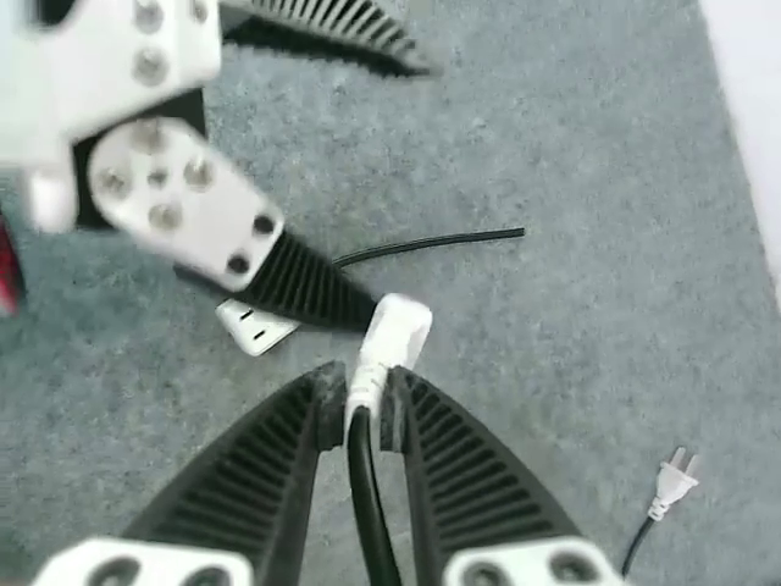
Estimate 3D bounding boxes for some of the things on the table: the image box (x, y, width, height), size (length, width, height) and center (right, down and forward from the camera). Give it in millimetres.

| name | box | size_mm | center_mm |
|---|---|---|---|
| white two-prong plug | [648, 447, 51, 74] | [52, 15, 19] | [191, 131, 373] |

